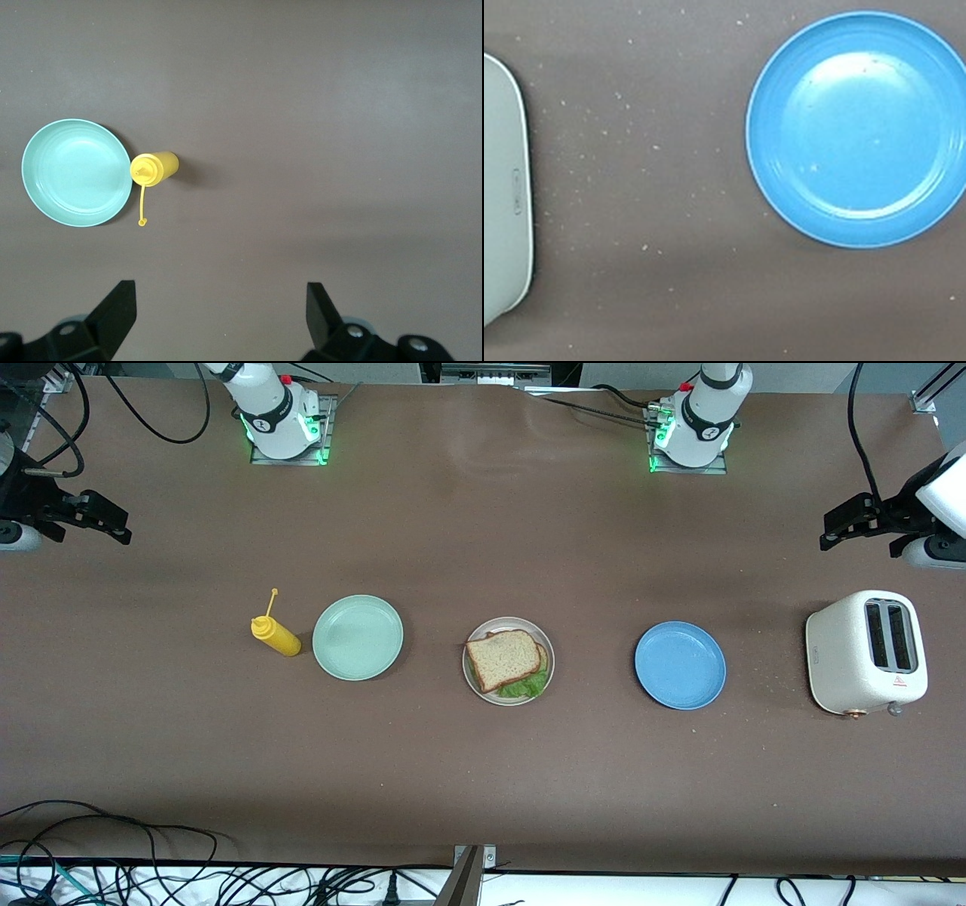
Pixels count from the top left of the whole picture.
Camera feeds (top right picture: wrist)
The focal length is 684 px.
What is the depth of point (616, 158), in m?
0.598
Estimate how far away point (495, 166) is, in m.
0.518
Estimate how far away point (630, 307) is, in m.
0.623
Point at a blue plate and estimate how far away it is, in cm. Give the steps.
Pixel: (864, 129)
Endpoints: (863, 11), (863, 248)
Span in pixels = 248 - 11 = 237 px
Physical span ≈ 20.0 cm
Distance from the camera = focal length * physical span / span in pixels = 684 * 20.0 / 237 = 57.7 cm
